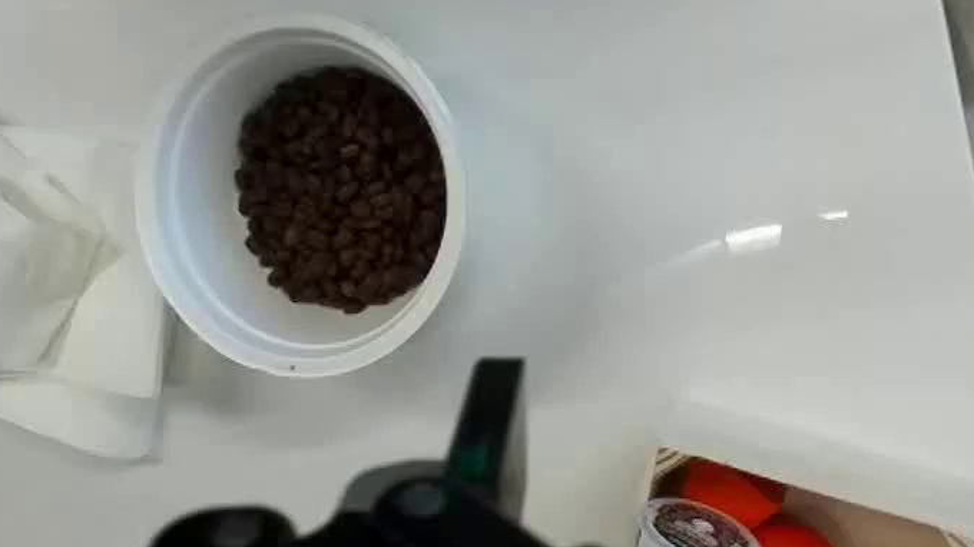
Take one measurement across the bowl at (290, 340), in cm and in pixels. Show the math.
Real span: about 15.1 cm
Edge pixels: (300, 15), (300, 377)
Apparent span = 377 - 15 = 362 px
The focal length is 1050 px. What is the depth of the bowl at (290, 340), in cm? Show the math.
Depth = focal length * real span / apparent span = 1050 * 15.1 / 362 = 43.8 cm
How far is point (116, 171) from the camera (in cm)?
52.3
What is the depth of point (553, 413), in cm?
48.5
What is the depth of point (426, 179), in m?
0.466
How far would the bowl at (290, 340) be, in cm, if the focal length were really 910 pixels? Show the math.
Depth = focal length * real span / apparent span = 910 * 15.1 / 362 = 38.0 cm
